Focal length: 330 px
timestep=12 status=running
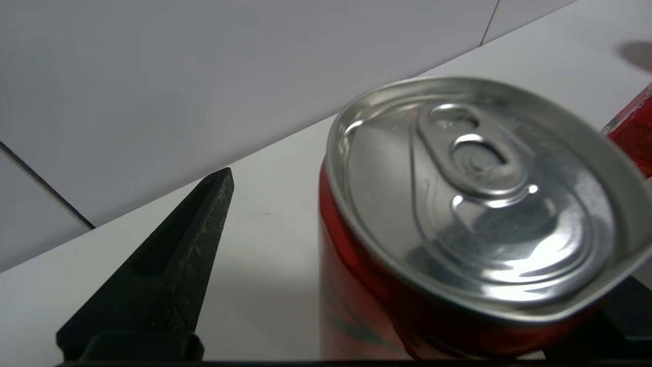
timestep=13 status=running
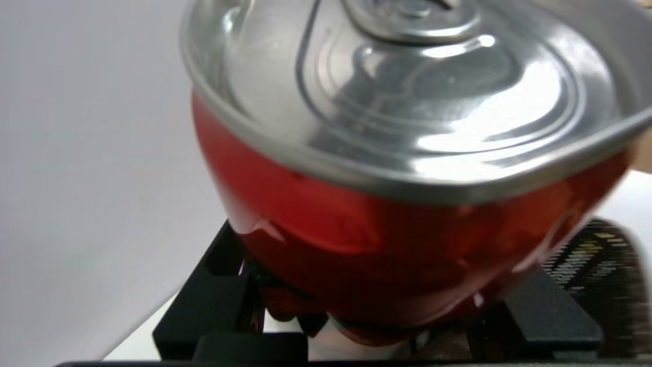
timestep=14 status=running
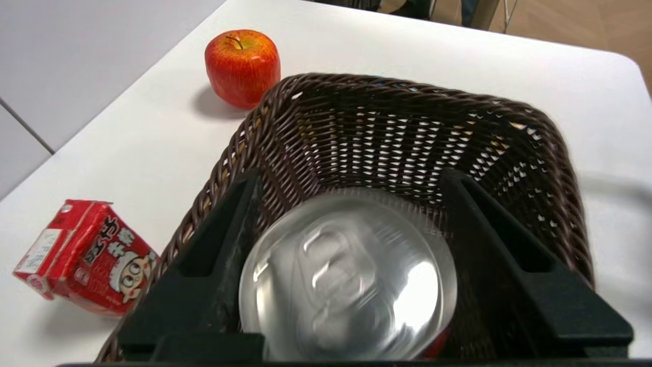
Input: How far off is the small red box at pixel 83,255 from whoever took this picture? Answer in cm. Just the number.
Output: 18.9
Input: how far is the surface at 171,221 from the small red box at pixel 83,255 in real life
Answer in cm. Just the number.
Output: 11.7
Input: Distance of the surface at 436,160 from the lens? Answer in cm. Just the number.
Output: 26.7
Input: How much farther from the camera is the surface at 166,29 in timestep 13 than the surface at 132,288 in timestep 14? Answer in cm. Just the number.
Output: 8.3
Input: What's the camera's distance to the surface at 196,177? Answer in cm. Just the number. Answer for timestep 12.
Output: 25.8
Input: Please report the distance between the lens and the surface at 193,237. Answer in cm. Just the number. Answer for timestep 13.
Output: 42.6
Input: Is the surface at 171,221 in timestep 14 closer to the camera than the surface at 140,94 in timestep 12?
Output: Nope
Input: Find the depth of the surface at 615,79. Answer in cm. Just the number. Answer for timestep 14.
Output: 44.0
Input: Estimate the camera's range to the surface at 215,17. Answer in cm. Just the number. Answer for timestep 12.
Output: 18.6
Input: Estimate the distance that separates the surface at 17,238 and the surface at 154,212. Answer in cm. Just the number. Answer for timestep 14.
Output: 12.1
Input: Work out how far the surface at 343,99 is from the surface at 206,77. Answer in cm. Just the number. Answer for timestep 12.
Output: 13.0
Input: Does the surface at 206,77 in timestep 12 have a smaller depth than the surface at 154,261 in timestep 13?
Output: Yep
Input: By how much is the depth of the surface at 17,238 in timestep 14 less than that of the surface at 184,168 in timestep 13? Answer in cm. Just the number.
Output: 8.6
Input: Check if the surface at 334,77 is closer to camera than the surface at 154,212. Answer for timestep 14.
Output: Yep
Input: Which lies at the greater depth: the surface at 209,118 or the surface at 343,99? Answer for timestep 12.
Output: surface at 343,99
